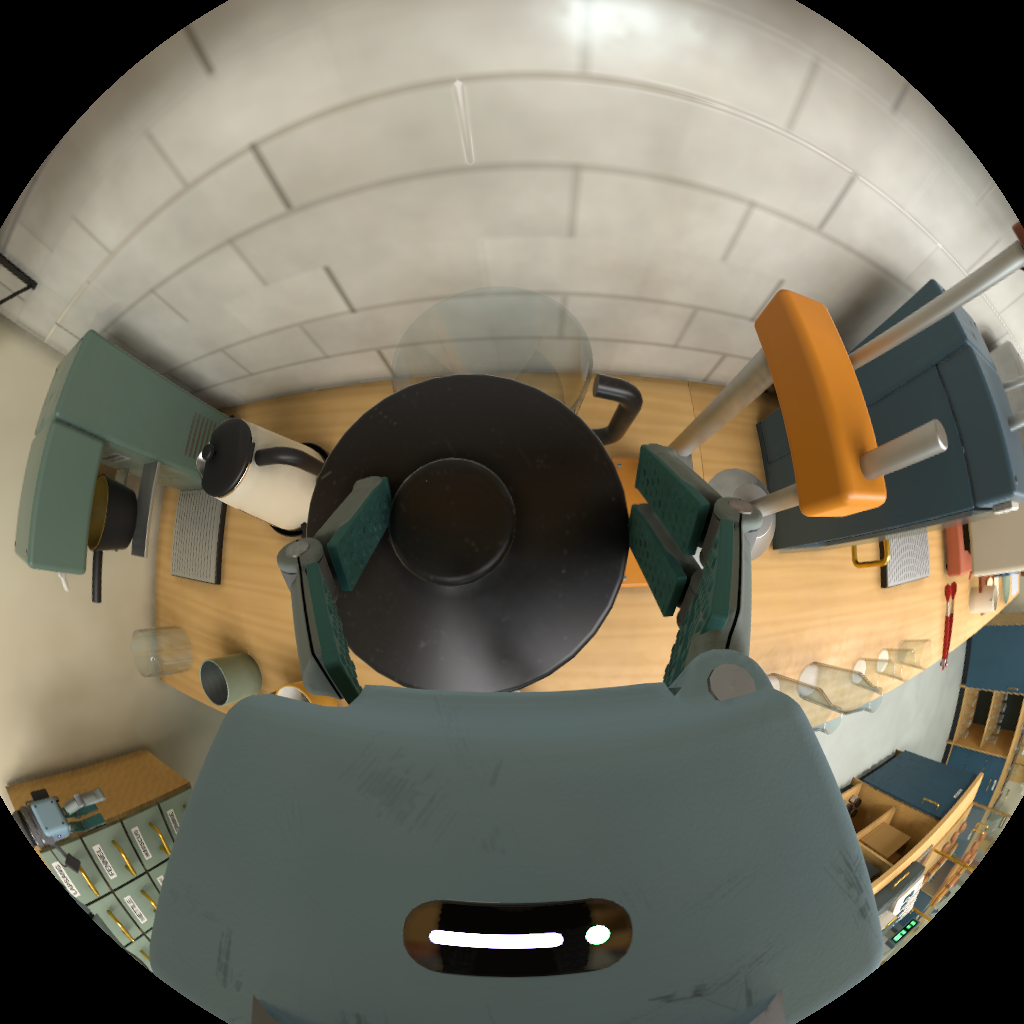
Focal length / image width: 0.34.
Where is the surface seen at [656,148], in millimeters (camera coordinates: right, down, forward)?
(133, -335, 179)

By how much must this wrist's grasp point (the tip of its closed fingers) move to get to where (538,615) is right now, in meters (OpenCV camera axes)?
(0.010, 0.043, 0.005)

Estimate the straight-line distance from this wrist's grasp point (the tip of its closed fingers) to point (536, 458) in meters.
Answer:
0.028

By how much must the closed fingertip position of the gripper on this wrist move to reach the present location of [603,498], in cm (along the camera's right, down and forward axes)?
(3.8, -0.3, 1.4)

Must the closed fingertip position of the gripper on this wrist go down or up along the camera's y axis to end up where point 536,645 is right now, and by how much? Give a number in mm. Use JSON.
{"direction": "down", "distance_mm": 55}

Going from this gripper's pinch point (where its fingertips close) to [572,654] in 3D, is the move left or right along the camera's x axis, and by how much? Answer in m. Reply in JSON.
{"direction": "right", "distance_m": 0.024}

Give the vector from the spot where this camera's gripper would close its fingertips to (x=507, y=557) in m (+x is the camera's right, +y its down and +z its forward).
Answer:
(-0.002, 0.020, 0.007)

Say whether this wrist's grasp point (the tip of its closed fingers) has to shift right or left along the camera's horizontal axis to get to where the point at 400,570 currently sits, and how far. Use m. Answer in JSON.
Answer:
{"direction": "left", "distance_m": 0.046}

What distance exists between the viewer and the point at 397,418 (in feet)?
0.502

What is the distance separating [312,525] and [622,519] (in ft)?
0.453

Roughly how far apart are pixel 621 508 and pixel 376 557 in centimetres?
10.5

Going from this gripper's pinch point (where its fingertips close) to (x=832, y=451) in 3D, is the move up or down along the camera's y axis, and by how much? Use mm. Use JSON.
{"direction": "up", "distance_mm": 32}

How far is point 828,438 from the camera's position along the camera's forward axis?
142mm

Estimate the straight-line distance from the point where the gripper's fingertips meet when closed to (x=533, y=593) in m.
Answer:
0.036

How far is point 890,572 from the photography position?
1.538 feet

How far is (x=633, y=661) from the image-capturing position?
50.9 cm

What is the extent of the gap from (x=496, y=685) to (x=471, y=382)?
13.4cm

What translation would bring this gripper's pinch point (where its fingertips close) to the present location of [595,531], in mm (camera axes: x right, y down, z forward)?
(34, 10, 11)

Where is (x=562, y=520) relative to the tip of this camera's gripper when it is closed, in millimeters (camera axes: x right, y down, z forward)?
(20, 6, 12)

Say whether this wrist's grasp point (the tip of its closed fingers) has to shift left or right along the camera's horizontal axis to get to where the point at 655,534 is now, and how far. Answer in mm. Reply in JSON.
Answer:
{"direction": "right", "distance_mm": 52}
